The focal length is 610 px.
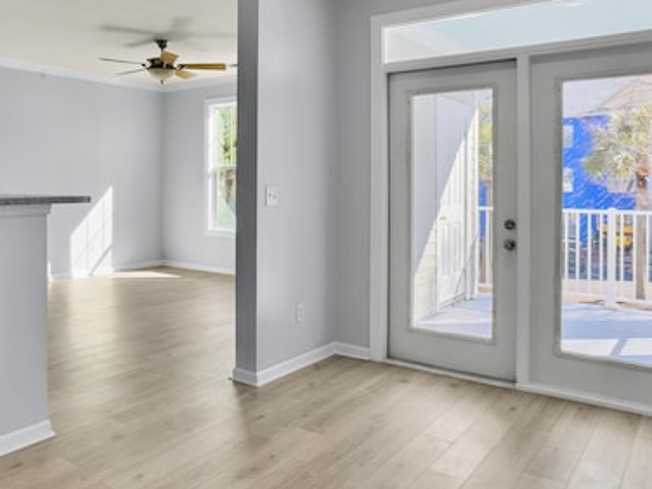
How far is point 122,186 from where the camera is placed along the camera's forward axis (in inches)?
328

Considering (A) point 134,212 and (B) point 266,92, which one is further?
(A) point 134,212

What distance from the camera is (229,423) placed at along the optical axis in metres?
3.25

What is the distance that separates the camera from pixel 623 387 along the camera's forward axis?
368 cm

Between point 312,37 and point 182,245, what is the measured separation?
5.29 meters

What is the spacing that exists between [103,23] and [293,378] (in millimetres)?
3650

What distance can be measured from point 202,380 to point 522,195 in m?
2.31

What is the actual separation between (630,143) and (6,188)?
648 cm

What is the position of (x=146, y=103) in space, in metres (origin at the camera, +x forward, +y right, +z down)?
(8.57, -2.65, -2.08)

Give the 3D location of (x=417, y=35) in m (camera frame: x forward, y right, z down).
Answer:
(4.15, 0.62, -1.44)

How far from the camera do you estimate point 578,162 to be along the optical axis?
12.1 ft

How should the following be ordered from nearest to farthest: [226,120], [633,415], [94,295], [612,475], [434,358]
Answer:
[612,475]
[633,415]
[434,358]
[94,295]
[226,120]

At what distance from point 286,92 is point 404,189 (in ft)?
3.52

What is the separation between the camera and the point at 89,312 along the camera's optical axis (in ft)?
18.7

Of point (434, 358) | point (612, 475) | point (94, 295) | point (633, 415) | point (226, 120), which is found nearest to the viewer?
point (612, 475)

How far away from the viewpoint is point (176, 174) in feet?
28.9

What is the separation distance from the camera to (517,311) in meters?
3.94

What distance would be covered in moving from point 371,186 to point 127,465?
96.8 inches

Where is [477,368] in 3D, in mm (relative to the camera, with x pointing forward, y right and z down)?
(4135, 958, 784)

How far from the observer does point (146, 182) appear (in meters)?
8.70

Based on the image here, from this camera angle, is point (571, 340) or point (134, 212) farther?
point (134, 212)

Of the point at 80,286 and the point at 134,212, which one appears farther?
the point at 134,212

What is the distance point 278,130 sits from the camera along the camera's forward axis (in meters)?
3.90
